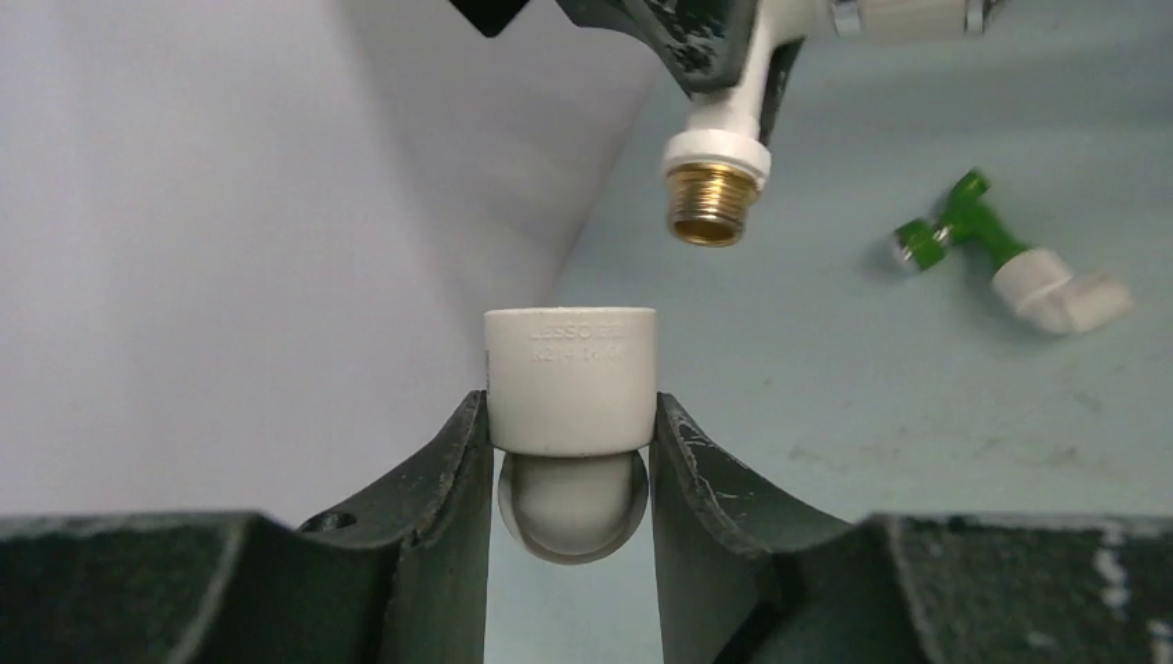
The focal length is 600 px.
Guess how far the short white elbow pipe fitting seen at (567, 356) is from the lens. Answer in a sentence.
The distance between the camera and the short white elbow pipe fitting seen at (567, 356) comes out to 11.4 cm.
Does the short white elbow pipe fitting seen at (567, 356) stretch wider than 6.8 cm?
No
